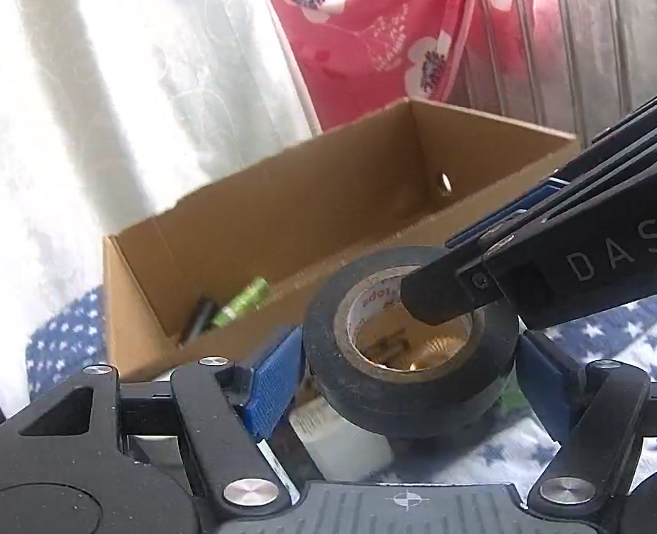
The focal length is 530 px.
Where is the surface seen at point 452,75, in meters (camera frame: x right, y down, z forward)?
(0.330, -0.519, 1.358)

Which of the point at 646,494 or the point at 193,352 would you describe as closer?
the point at 646,494

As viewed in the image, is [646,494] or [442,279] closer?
[646,494]

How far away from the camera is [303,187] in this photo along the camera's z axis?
0.47m

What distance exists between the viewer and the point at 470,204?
0.29 m

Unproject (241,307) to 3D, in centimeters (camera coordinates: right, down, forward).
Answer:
(-7.4, 3.5, 45.1)

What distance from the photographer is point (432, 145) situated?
0.47 meters

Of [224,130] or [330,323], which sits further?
[224,130]

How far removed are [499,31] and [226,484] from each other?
4.991 feet

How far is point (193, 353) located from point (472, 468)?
0.15 m

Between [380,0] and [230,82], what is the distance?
0.52m

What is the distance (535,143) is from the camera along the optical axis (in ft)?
1.10

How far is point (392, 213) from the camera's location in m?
0.52

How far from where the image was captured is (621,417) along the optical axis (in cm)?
7.5

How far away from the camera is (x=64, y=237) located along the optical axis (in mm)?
677

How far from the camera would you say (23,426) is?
0.08 meters

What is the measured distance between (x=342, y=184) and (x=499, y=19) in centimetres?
112.4

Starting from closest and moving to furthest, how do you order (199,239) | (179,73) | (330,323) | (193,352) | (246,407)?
(246,407) < (330,323) < (193,352) < (199,239) < (179,73)

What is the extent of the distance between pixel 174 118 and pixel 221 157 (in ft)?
0.49

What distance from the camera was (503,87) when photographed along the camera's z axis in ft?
4.72

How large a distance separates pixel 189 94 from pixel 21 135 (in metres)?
0.59

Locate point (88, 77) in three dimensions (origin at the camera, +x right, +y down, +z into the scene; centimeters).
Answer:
(-45.9, -33.4, 88.0)

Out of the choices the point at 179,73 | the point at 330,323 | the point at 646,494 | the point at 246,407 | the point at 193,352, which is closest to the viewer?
the point at 646,494
